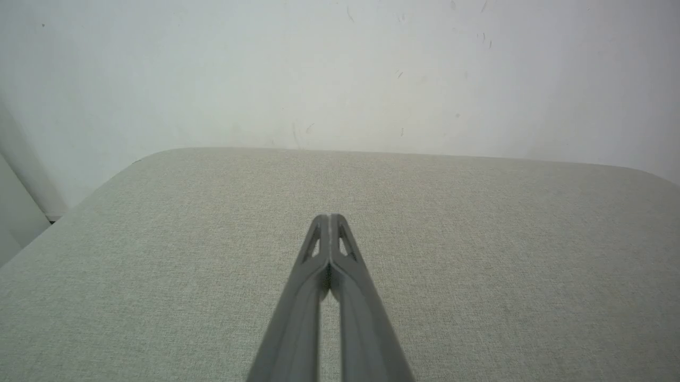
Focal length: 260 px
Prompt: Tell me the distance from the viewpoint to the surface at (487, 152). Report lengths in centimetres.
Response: 69.2 centimetres or so.

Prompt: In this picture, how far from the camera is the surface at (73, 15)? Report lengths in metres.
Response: About 0.510 metres.

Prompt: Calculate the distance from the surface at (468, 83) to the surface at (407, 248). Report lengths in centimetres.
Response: My estimate is 48.8 centimetres.

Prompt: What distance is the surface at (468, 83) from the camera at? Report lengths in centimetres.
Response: 59.0 centimetres or so.

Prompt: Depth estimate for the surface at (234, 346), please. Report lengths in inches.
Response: 7.9 inches from the camera.

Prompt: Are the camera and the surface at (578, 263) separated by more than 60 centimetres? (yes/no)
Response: No.

